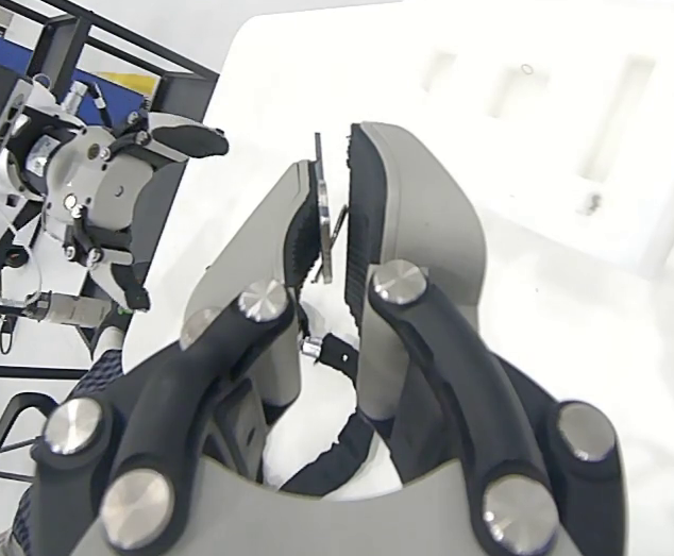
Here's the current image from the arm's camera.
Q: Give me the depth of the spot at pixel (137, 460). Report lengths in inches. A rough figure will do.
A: Close to 3 in.
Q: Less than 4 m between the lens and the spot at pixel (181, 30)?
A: Yes
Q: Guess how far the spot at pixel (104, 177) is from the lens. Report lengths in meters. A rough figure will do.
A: Close to 0.35 m.
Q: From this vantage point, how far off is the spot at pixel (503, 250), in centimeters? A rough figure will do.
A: It's 43 cm away.
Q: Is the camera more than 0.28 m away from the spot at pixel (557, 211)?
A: Yes
